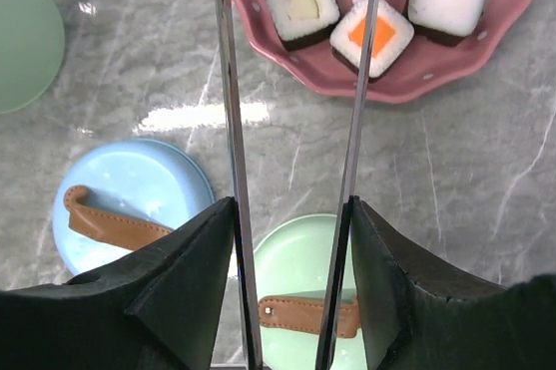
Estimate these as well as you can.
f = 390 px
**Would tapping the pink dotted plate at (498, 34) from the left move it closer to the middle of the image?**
no

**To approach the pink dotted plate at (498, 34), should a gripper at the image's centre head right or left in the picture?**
right

